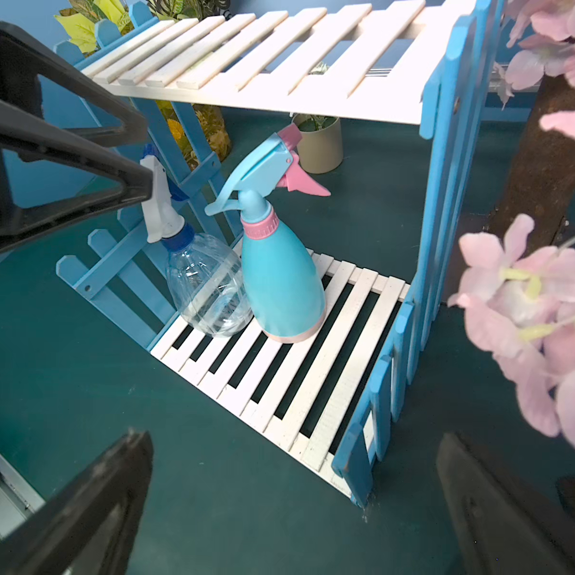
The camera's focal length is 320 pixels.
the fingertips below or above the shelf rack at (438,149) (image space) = below
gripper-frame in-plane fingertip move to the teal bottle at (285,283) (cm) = left: 0.4 and down: 5.4
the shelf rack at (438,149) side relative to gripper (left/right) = right
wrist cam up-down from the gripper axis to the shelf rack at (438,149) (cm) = up: 7.3
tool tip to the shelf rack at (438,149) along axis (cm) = 8.2
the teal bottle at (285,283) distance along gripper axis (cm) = 21.4
